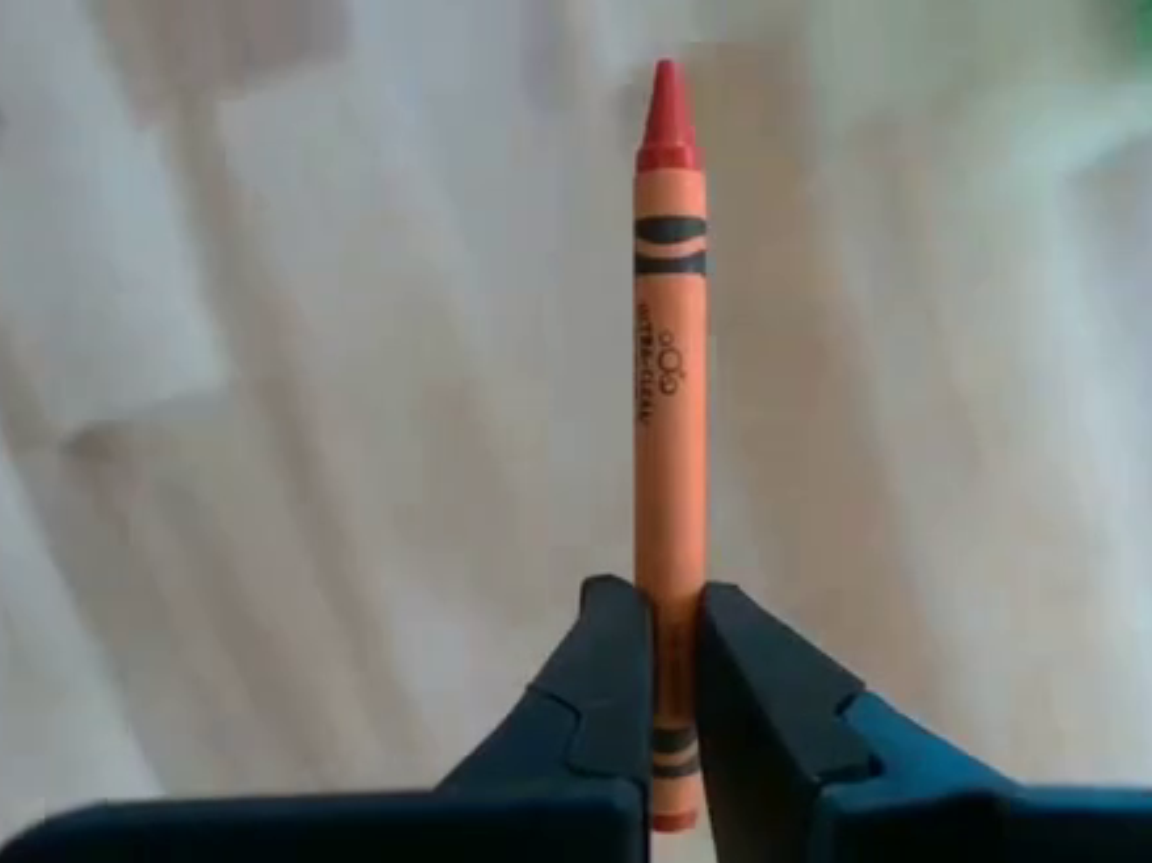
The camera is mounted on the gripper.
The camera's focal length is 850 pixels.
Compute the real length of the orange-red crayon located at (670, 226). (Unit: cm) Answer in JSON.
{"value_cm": 8.9}
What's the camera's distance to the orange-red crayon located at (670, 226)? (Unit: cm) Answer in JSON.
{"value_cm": 9.3}
